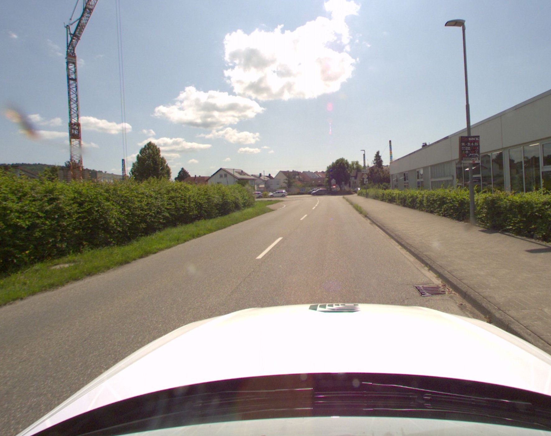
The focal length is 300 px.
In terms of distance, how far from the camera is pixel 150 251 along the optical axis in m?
9.68

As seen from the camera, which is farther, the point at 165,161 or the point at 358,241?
the point at 165,161

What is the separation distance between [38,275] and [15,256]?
158cm

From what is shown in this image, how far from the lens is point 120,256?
878 centimetres

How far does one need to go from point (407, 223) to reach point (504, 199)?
3.94 m

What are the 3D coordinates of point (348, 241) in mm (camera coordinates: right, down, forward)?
(2197, 681, 8727)

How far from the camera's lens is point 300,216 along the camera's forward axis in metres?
18.2

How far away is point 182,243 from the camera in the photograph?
11434 mm

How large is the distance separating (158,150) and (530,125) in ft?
193

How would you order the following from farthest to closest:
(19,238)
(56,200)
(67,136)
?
(67,136) → (56,200) → (19,238)

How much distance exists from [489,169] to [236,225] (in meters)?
15.0

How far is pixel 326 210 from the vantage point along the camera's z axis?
74.0 ft

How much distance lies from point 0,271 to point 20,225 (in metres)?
1.15

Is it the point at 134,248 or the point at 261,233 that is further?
the point at 261,233

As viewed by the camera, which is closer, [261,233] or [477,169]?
[261,233]

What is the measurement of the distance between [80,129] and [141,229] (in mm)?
52911

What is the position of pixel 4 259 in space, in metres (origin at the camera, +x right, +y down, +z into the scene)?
(-5.80, 0.82, 8.00)

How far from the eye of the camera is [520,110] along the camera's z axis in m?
9.77

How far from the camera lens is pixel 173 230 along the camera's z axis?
14166 millimetres

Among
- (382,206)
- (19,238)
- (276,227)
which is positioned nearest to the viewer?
(19,238)

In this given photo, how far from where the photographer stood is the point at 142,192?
13.3m

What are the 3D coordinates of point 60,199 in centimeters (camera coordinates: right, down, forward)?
(-558, -55, 926)

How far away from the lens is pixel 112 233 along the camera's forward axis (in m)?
11.5
